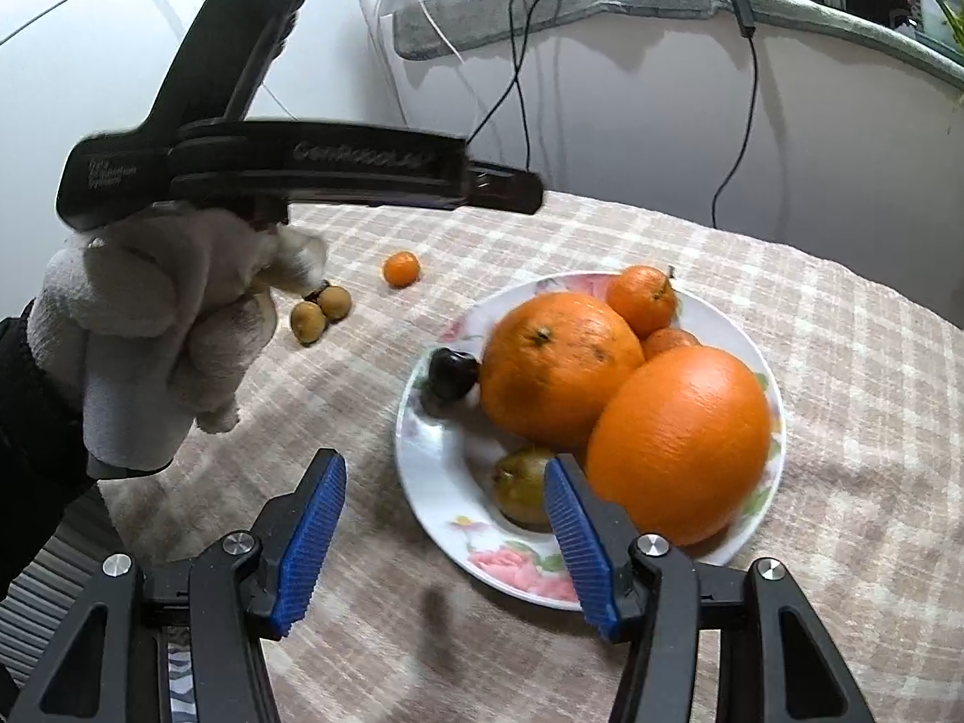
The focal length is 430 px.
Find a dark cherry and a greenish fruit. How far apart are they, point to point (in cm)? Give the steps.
Dark cherry: at (453, 373), depth: about 19.8 cm
Greenish fruit: at (522, 487), depth: about 16.0 cm
Difference in the image plane: about 5.0 cm
Depth difference = 19.8 - 16.0 = 3.8 cm
Straight-line distance = sqrt(difference in the image plane^2 + depth difference^2) = sqrt(5.0^2 + 3.8^2) = 6.3 cm
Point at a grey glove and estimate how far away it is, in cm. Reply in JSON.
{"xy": [159, 330], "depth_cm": 12.3}
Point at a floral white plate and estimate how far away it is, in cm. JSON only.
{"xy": [439, 469], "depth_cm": 18.3}
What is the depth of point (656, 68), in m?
0.331
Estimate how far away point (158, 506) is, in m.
0.233
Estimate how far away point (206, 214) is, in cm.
11.3
